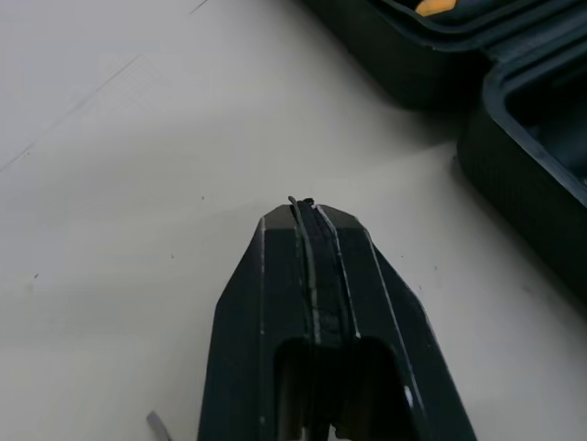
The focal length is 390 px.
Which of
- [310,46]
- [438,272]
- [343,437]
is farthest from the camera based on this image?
[310,46]

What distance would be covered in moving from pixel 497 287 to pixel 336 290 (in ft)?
0.238

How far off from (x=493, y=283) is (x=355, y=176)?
0.053 metres

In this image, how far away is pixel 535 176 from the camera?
0.104 m

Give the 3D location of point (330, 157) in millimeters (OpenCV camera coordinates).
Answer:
(13, -22, 135)

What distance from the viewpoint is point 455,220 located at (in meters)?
0.122

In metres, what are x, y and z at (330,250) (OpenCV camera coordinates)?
(0.007, 0.005, 0.069)

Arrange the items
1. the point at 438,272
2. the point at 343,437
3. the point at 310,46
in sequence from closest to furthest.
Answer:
1. the point at 343,437
2. the point at 438,272
3. the point at 310,46

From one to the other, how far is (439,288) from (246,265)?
2.73 inches

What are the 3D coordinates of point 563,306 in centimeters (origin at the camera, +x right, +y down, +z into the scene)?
(7.6, 2.4, 10.9)

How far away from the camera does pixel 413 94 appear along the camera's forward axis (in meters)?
0.138

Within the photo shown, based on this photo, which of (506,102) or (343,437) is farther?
(506,102)

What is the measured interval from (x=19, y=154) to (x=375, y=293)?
0.528 ft

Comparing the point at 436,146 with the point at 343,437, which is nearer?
the point at 343,437

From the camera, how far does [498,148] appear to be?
11.1 centimetres

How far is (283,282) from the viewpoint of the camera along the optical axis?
6.2 centimetres

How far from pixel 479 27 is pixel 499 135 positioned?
0.045m

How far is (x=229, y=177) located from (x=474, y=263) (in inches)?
3.34

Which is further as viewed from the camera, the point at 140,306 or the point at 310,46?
the point at 310,46

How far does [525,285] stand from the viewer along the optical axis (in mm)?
112

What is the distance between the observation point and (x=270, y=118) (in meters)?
0.147

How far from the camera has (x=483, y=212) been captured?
12.3cm

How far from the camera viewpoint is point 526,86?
0.118 m
